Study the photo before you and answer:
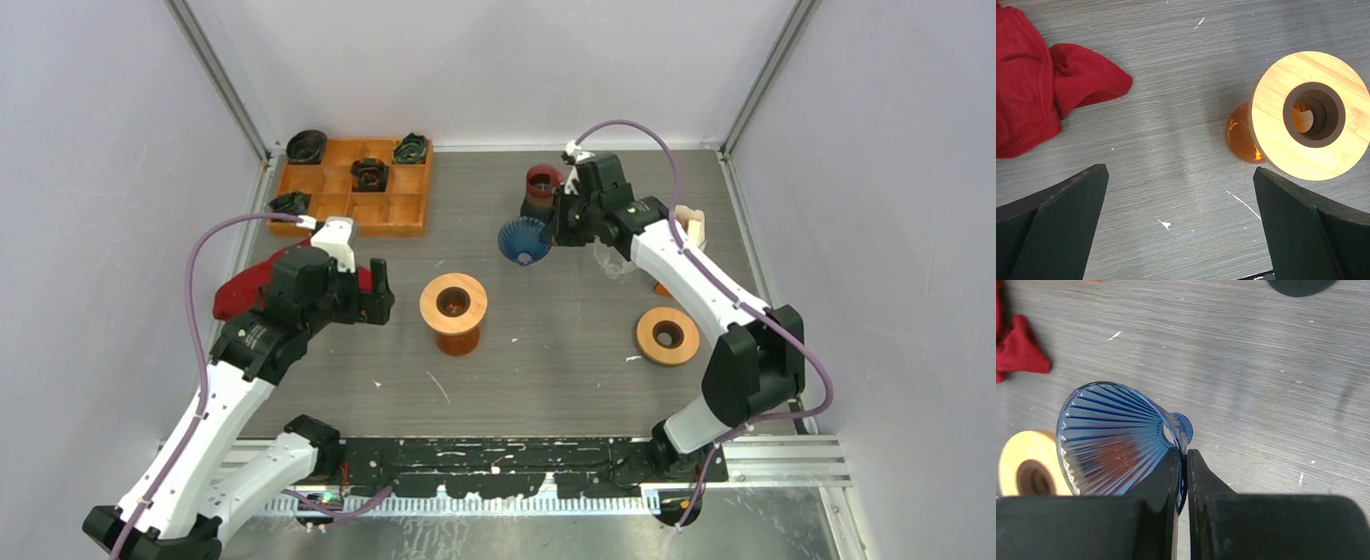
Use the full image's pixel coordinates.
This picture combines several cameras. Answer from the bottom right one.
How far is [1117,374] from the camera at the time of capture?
0.373 m

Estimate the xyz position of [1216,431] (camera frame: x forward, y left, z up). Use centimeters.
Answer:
(32.2, -4.2, -1.5)

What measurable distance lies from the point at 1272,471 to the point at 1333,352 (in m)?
0.148

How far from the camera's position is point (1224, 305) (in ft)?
0.980

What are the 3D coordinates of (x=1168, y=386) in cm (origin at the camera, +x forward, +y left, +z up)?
(34.2, 2.0, 4.5)

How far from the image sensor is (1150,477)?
3.80 inches

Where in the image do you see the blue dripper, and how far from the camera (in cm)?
(1113, 438), 18.0 cm

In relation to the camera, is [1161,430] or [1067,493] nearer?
[1161,430]

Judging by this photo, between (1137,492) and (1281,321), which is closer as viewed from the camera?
(1137,492)

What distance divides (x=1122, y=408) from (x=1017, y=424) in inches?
16.54

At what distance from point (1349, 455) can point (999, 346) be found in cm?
52.0

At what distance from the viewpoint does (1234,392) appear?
1.005 feet

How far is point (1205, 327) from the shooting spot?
0.311 m

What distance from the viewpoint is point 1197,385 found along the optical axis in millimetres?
325

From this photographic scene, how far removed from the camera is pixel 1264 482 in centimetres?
30.5

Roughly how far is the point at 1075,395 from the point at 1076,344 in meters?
0.293

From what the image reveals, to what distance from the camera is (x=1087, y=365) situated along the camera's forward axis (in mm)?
394

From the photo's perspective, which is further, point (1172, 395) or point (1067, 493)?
point (1172, 395)
